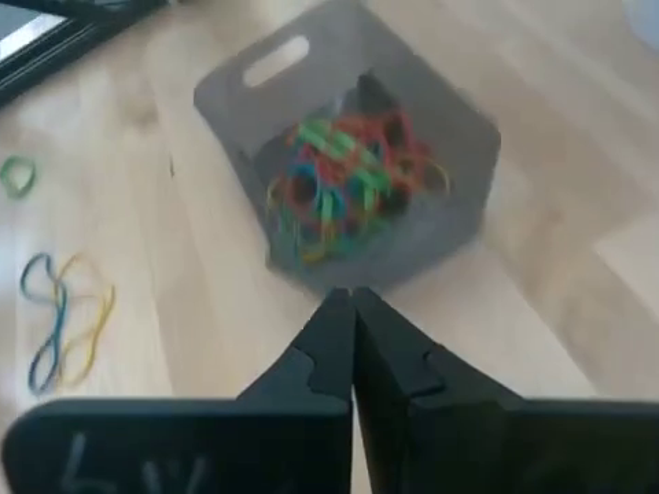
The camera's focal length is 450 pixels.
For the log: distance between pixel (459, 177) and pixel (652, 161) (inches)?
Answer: 4.5in.
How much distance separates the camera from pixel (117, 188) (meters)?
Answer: 0.423m.
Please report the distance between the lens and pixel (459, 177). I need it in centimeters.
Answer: 30.7cm.
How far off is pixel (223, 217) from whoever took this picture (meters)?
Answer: 0.366m.
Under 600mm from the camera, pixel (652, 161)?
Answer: Yes.
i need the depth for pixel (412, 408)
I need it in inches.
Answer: 2.4in.
